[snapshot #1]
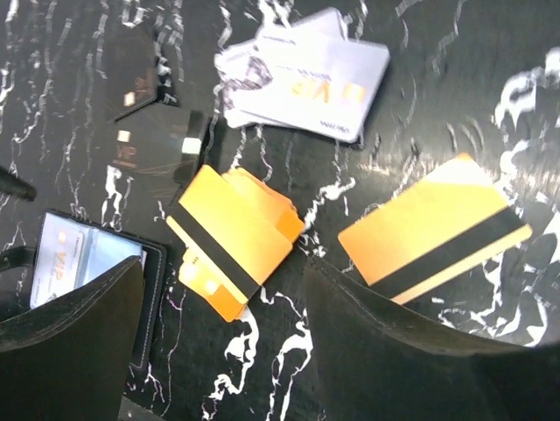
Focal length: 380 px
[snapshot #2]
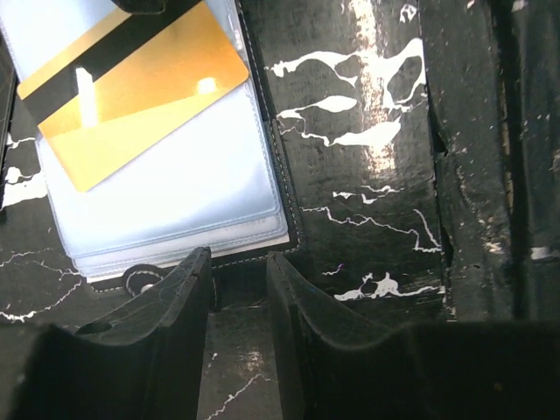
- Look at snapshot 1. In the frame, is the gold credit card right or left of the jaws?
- Right.
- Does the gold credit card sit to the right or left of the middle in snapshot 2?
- Left.
